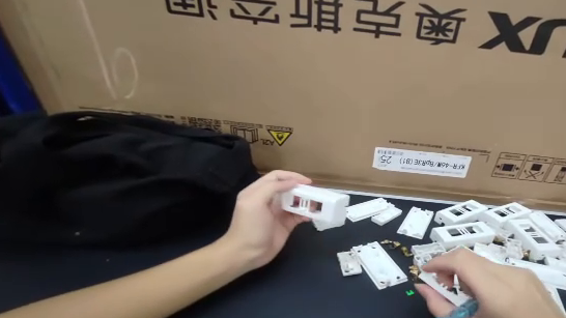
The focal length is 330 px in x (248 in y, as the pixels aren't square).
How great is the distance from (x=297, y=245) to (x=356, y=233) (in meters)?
0.07

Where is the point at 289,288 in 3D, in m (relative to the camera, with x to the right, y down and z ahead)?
(0.007, 0.170, 0.334)

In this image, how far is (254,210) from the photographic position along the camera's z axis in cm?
32.3

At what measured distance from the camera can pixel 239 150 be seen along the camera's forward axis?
42.9 cm

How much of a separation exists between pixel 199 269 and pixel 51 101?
0.44 metres

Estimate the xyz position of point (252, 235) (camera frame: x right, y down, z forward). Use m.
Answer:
(-0.025, 0.093, 0.324)

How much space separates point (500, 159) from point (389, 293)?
291mm

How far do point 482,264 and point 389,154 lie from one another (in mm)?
286

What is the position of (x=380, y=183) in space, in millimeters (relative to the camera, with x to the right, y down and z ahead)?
(153, 52, 514)

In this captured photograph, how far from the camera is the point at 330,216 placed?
1.047ft

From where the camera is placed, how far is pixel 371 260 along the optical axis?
35.2cm

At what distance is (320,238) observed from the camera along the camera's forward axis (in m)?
0.41

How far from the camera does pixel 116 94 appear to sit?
56.3 cm

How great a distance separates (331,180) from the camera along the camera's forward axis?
1.750 ft

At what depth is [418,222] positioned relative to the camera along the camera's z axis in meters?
0.42

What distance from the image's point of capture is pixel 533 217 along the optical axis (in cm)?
39.6
